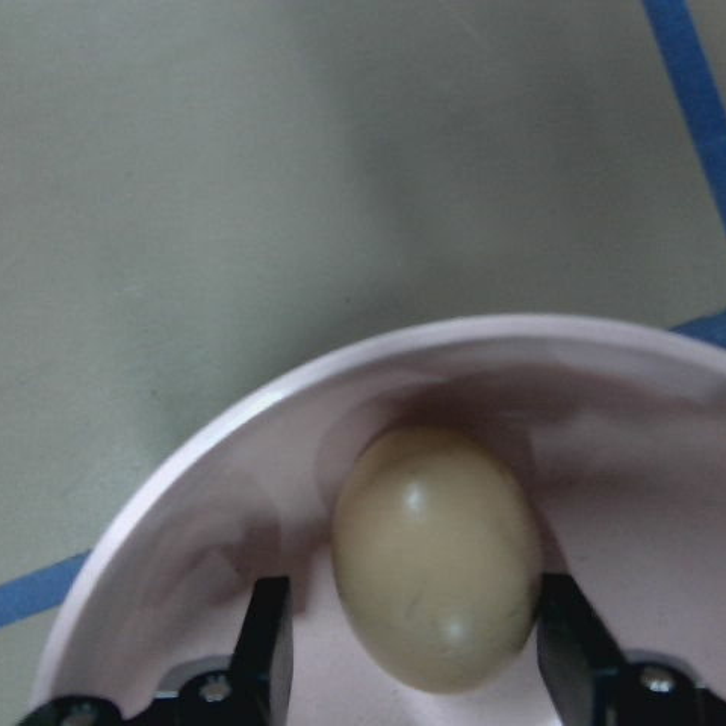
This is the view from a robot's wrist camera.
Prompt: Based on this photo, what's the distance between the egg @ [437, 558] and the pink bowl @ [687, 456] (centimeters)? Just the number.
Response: 6.5

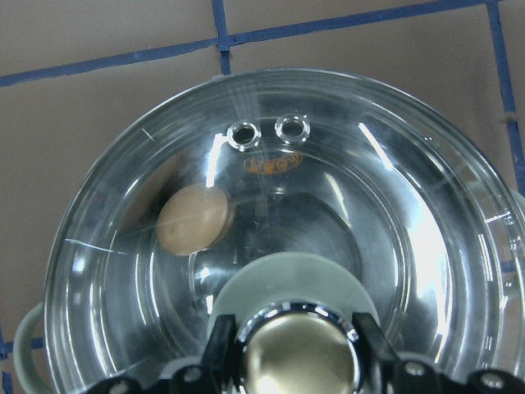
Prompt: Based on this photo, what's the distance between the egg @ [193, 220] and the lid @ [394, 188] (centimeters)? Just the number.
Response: 13.3

